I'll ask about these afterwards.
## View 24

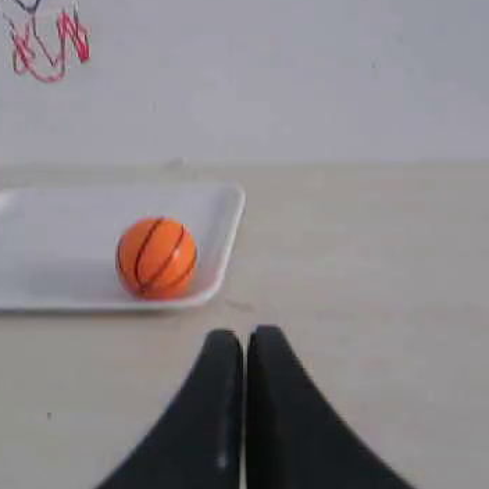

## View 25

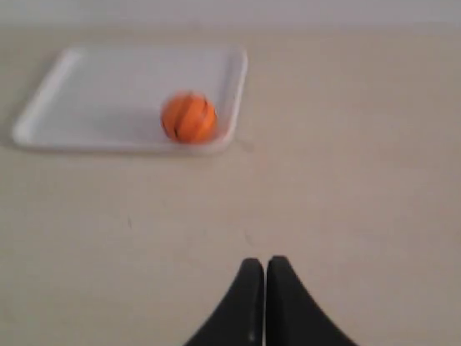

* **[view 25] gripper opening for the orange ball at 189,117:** 0.06 meters
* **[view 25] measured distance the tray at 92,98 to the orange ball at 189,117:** 0.21 meters
